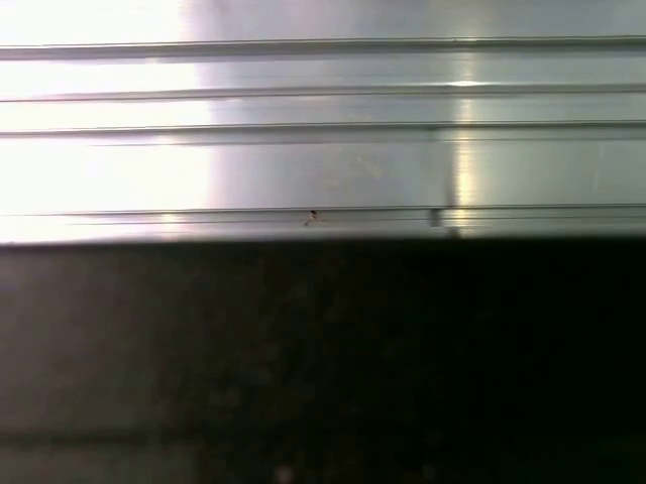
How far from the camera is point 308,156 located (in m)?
0.197

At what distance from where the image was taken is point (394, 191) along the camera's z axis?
200mm

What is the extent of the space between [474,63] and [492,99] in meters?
0.019

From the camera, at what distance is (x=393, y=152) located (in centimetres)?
19.6

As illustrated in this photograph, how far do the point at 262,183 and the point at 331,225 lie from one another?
0.133ft

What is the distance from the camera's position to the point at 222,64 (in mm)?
188

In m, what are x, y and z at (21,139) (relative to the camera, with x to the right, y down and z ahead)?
(-0.148, -0.053, 0.193)

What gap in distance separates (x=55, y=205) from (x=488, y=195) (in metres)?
0.219

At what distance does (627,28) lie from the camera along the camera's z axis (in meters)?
0.186

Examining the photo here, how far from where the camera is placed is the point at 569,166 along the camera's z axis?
7.79 inches

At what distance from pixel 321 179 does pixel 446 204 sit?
2.53 inches

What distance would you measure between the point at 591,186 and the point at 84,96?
0.254 m

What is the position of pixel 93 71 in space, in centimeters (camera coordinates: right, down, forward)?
(-11.0, -8.4, 18.8)

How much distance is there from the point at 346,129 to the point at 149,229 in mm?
111

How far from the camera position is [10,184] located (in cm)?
19.8

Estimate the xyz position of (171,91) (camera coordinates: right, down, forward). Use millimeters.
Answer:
(-73, -74, 189)

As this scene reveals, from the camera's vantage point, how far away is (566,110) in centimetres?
19.1

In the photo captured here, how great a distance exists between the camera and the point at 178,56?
187mm
